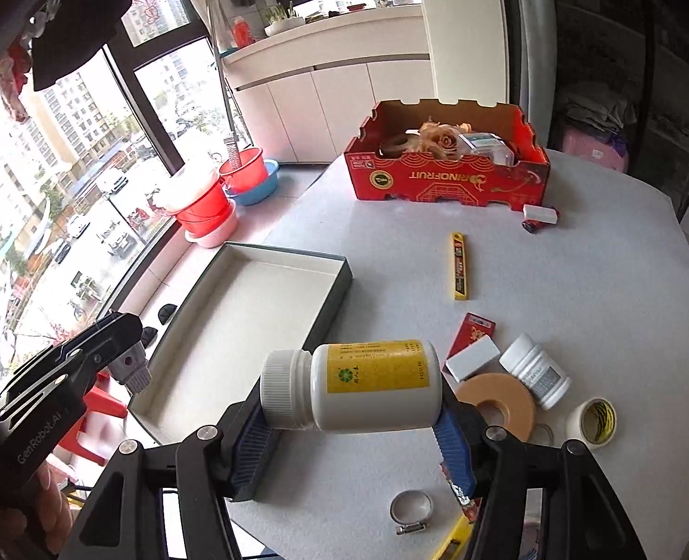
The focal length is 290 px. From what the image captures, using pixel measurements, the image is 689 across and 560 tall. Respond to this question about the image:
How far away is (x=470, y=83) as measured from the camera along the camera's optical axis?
73.2cm

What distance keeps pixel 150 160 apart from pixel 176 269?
2.125ft

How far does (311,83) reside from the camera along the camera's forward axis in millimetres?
1124

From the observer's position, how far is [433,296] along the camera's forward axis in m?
0.308

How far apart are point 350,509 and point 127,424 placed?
1.274 m

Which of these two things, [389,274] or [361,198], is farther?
[361,198]

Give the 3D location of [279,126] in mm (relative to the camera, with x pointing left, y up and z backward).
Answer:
(371, 872, -1433)

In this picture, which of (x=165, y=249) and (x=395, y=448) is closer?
(x=395, y=448)

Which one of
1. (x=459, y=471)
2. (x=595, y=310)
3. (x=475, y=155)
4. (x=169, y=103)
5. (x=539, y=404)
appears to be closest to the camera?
(x=459, y=471)

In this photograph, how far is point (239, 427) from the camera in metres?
0.074

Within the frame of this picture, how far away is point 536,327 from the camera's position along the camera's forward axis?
0.252 metres

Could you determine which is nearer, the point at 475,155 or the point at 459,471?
the point at 459,471

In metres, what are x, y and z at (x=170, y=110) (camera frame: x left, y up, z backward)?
(0.969, 0.970, -1.177)

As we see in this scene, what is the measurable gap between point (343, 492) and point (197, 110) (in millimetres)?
1852

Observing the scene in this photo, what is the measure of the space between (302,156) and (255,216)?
0.451m

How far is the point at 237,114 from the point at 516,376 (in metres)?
1.866

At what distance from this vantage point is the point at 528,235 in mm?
327

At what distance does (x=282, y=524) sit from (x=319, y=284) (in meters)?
0.275

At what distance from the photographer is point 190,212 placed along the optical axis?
1.223 m

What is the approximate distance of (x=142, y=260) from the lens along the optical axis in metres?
1.260

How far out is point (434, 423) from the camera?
87 mm

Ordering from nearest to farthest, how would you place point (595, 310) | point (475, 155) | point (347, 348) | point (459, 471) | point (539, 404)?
point (459, 471)
point (347, 348)
point (539, 404)
point (595, 310)
point (475, 155)

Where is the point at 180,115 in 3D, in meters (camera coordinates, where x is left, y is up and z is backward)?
(0.931, 0.956, -1.244)
